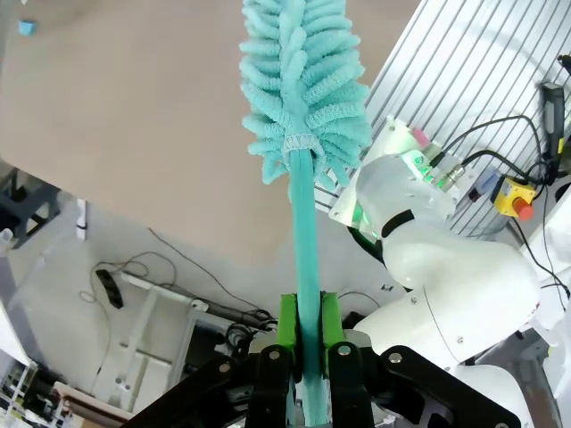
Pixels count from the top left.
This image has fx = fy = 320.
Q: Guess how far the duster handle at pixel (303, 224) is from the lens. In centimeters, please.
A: 13.7cm from the camera.
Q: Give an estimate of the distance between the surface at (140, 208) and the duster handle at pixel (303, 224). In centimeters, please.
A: Straight line: 46.1cm.
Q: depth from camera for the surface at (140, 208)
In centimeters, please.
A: The camera is 51.6cm from the surface at (140, 208).
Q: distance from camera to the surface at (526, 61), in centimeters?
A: Somewhere near 45.2cm.
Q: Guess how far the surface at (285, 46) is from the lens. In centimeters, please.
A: Around 14.0cm.
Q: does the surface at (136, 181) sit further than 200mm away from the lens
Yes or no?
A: Yes
